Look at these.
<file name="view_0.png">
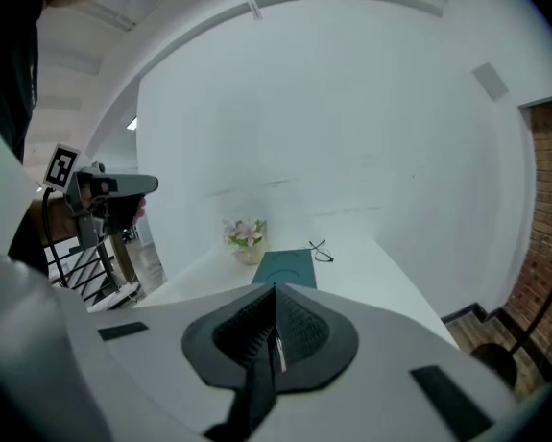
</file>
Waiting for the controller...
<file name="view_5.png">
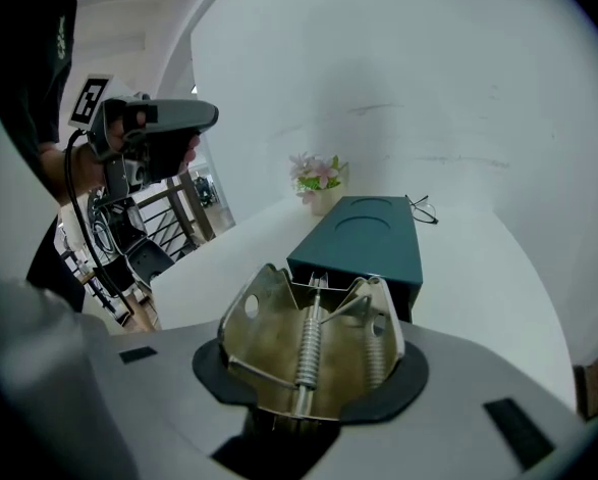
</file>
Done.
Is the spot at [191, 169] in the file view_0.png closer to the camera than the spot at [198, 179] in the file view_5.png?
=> yes
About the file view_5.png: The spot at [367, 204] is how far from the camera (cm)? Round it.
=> 29
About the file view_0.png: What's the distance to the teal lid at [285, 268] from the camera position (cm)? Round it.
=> 39
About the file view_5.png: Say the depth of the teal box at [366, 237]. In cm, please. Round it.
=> 20
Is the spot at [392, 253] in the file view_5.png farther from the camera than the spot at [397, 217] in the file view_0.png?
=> no
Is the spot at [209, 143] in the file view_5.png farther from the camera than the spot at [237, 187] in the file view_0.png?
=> yes
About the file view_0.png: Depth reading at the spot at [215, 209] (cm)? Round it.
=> 70
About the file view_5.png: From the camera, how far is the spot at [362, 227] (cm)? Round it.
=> 22
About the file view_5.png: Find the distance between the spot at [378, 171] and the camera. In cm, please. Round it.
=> 42
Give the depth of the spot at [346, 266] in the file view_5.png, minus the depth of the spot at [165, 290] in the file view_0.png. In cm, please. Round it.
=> -28
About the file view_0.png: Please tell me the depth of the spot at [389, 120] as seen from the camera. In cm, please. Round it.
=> 41
